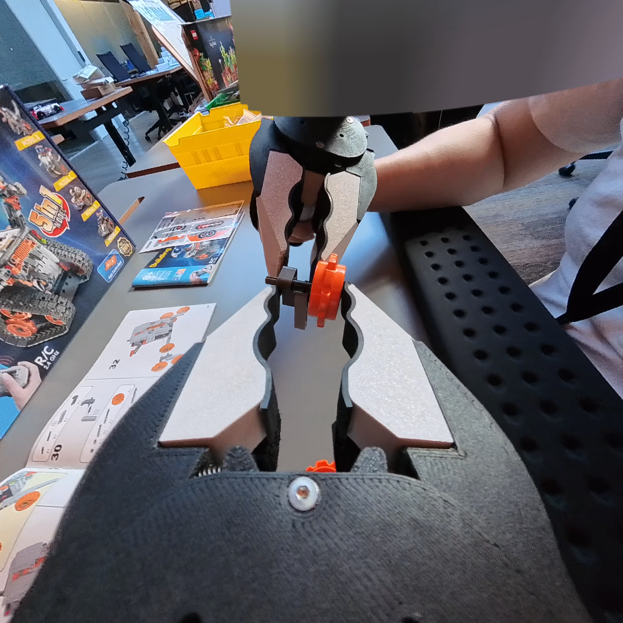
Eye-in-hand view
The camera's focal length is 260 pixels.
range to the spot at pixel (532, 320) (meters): 0.22
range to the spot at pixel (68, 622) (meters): 0.04
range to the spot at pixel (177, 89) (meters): 3.85
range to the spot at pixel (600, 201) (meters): 0.22
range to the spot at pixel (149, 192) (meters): 0.63
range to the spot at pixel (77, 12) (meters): 4.57
